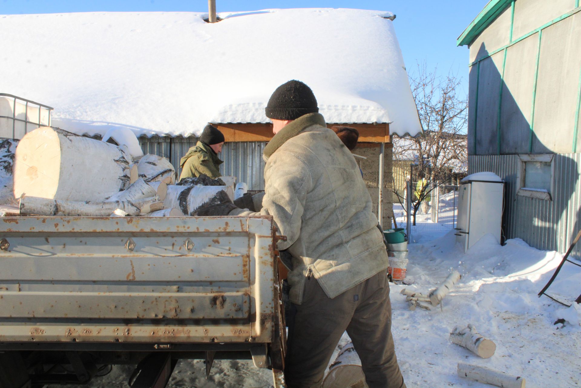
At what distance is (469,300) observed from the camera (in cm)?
453

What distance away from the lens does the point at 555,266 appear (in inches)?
213

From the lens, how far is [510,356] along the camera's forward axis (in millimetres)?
3352

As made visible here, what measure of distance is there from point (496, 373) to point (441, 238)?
6.02m

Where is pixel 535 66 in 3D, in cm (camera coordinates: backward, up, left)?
(-674, 215, -416)

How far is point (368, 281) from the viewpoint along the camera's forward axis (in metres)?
2.03

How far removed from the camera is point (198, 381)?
2832mm

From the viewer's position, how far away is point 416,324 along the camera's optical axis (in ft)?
13.0

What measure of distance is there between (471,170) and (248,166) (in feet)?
19.0

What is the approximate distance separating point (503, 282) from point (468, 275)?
809 millimetres

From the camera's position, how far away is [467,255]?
6.89 metres

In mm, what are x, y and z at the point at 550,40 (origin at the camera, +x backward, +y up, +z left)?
(-6320, 2438, -4137)

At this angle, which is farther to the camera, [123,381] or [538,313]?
[538,313]

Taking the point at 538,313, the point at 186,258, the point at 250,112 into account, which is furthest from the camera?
the point at 250,112

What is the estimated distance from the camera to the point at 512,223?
24.1 ft

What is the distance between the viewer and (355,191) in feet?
6.82

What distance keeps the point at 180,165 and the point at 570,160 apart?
5.48 meters

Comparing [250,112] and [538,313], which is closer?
[538,313]

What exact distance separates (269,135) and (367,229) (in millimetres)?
4986

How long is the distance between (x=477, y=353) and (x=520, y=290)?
209cm

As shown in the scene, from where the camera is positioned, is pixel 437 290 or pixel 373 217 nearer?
pixel 373 217

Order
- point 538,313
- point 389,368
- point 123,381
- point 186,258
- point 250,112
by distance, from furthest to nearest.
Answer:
point 250,112 > point 538,313 > point 123,381 > point 389,368 > point 186,258

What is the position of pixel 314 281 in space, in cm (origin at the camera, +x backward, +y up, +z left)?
(-194, -43, -12)
